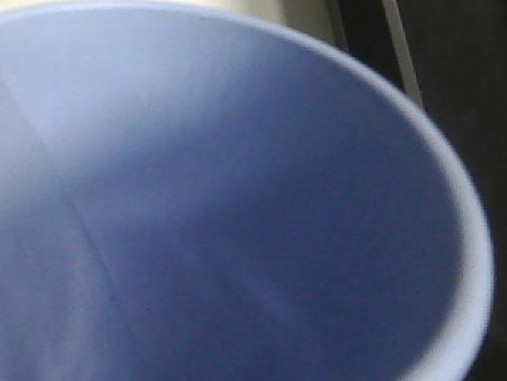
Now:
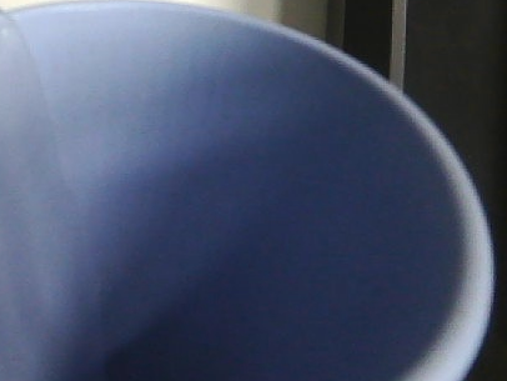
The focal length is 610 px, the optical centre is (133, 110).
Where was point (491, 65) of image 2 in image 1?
[492, 24]
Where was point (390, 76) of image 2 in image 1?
[397, 60]
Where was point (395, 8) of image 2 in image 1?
out of view
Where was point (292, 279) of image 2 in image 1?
on the gripper
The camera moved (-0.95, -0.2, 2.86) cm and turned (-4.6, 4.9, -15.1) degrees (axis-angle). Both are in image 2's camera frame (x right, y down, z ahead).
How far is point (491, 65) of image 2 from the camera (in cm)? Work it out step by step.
Match in image 1: (492, 24)
Lens distortion: small
Without the rotation = (492, 24) rotated by (4.6, -4.9, 15.1) degrees = (444, 66)
Parallax in x = 444 − 491 = -47 px
Pixels from centre = 444 − 133 = 311 px
Depth = (focal length × move right − pixels from centre × move ahead) / parallax = (610 × (-0.95) − 311 × 2.86) / (-47) = (-579.5 − 889.46) / (-47) = -1468.96 / (-47) = 31.3 cm
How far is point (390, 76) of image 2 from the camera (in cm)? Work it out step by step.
Match in image 1: (397, 60)
Lens distortion: small
Without the rotation = (397, 60) rotated by (4.6, -4.9, 15.1) degrees = (349, 75)
Parallax in x = 349 − 390 = -41 px
Pixels from centre = 349 − 133 = 216 px
Depth = (focal length × move right − pixels from centre × move ahead) / parallax = (610 × (-0.95) − 216 × 2.86) / (-41) = (-579.5 − 617.76) / (-41) = -1197.26 / (-41) = 29.2 cm
